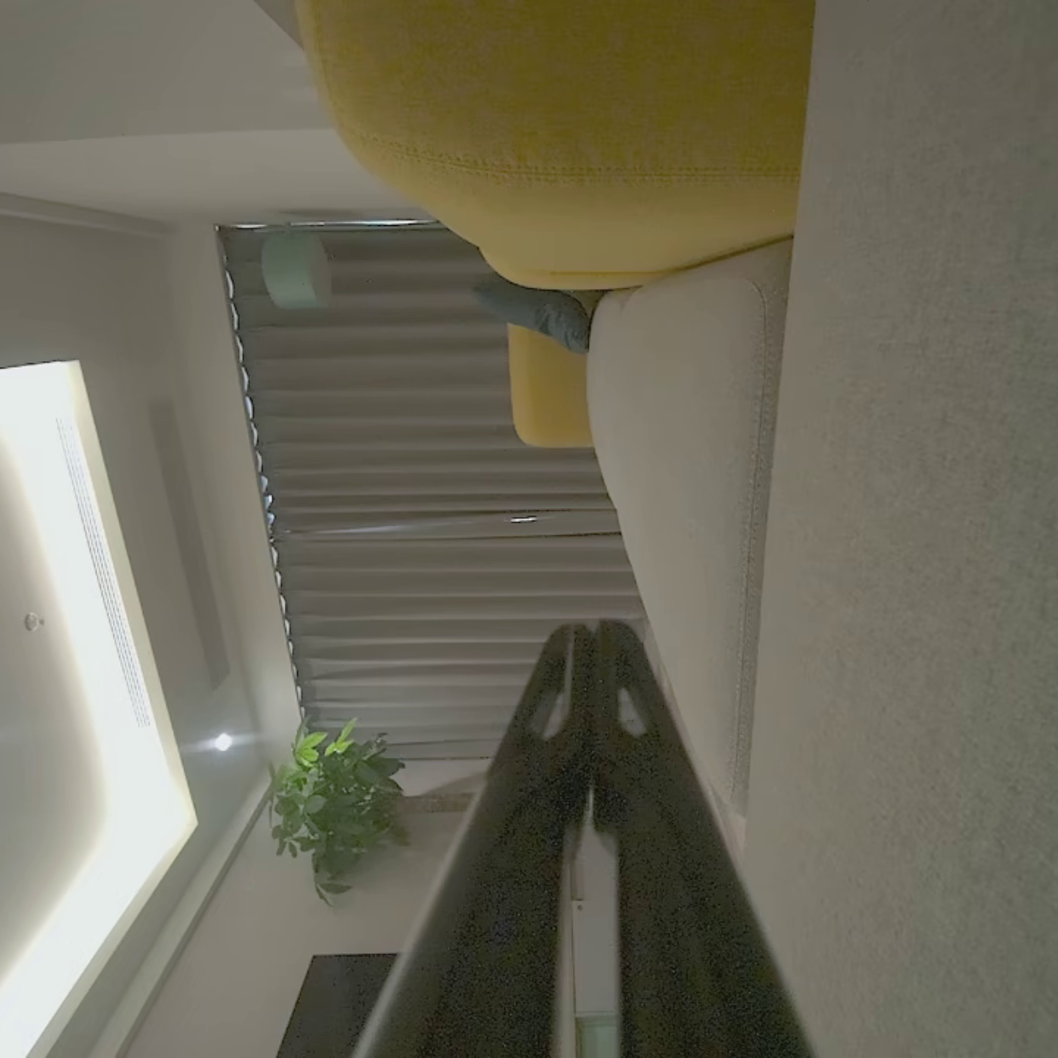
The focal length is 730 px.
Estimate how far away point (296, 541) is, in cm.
399.0
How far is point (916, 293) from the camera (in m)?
0.227
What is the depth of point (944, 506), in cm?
21.3
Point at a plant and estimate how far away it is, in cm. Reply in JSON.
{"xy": [340, 791], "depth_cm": 353.9}
